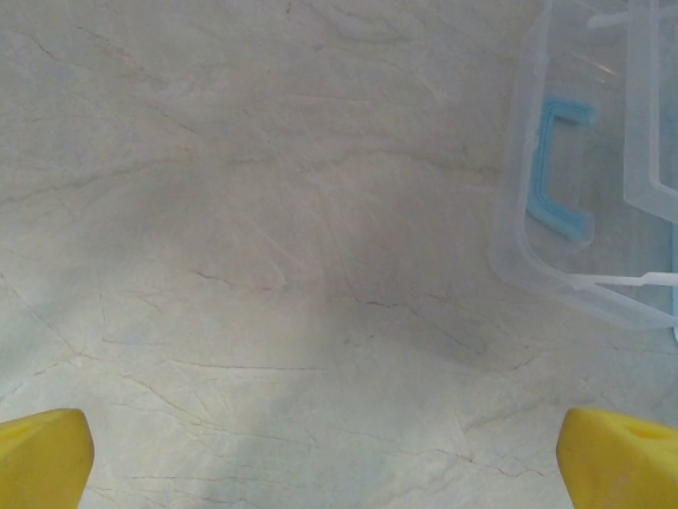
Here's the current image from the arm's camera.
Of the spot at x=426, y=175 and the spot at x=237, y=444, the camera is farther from the spot at x=426, y=175.
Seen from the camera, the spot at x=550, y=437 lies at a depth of 30.8 centimeters.
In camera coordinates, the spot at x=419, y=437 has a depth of 28.3 centimeters.
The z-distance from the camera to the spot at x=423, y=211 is 34.0 centimeters.
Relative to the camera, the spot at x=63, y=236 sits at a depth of 26.5 centimeters.
